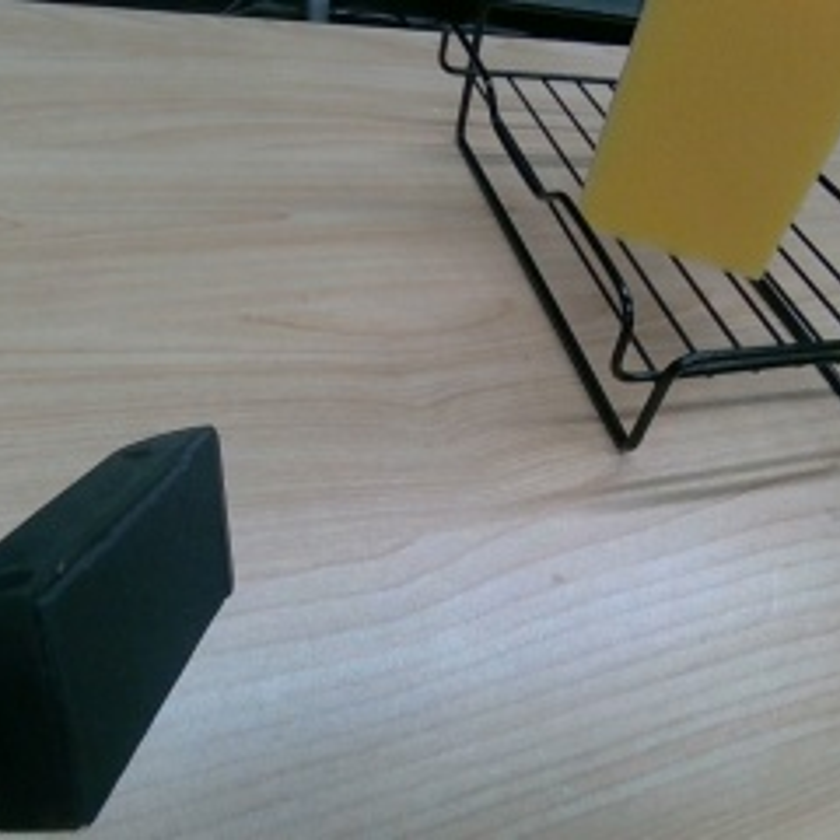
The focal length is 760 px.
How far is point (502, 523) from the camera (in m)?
0.223
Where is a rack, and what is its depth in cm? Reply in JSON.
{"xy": [705, 323], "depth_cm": 30.9}
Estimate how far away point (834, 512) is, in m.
0.253
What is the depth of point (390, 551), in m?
0.209
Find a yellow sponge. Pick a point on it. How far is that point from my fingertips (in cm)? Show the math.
Where the fingertips would meet: at (545, 464), depth ≈ 11.2 cm
Yellow sponge: at (747, 78), depth ≈ 22.3 cm
Ahead = object depth − fingertip depth = 22.3 − 11.2 = 11.1 cm
Right of the fingertips ≈ 7.1 cm
Down from the fingertips ≈ -10.8 cm
Distance = √(ahead² + right² + down²) = √(11.1² + 7.1² + (-10.8)²) = 17.0 cm
